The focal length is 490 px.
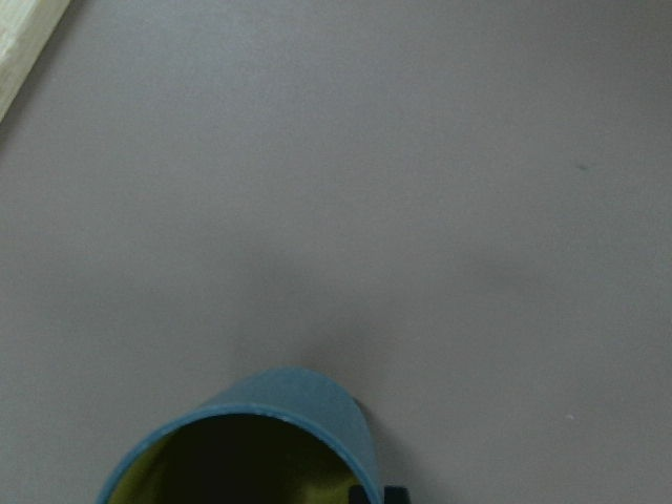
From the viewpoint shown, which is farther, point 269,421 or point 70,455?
point 70,455

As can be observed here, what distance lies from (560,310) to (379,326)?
0.08 m

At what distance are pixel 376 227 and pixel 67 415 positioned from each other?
0.19 metres

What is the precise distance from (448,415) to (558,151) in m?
0.13

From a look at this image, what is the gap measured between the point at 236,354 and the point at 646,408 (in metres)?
0.19

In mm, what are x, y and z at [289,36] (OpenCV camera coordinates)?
(-24, -106, 241)

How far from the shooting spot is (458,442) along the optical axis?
228mm

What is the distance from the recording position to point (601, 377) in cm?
21.9

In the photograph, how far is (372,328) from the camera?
9.23 inches

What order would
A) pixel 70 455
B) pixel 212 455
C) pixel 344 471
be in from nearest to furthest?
1. pixel 212 455
2. pixel 344 471
3. pixel 70 455

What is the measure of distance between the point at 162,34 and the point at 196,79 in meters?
0.03

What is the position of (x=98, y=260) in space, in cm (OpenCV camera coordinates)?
(-12.5, 0.5, 25.5)

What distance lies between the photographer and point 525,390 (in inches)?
8.82

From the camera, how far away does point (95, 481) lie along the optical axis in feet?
0.83

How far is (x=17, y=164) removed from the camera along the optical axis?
26.2 cm

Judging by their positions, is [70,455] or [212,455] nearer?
[212,455]

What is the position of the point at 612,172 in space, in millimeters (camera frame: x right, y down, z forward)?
(125, -35, 220)

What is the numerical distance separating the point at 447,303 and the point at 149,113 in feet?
0.59

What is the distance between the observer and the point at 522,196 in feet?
0.74

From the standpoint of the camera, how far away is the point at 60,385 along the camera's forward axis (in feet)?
0.84

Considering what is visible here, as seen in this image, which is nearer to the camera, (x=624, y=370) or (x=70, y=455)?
(x=624, y=370)

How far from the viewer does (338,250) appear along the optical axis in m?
0.24

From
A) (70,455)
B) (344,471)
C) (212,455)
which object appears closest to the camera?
(212,455)
